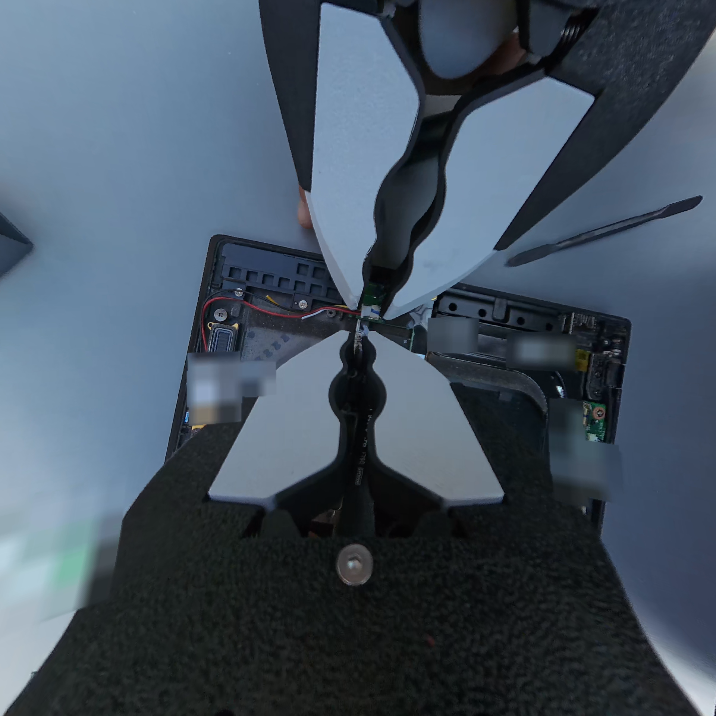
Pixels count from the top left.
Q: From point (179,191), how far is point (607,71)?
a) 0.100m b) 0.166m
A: b) 0.166m
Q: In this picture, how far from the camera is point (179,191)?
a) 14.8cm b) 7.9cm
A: a) 14.8cm
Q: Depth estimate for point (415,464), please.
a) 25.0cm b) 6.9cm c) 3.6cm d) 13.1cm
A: b) 6.9cm
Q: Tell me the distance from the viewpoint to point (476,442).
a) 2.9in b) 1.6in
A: a) 2.9in
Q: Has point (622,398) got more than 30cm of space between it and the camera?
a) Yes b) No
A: b) No
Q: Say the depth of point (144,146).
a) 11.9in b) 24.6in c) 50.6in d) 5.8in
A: d) 5.8in
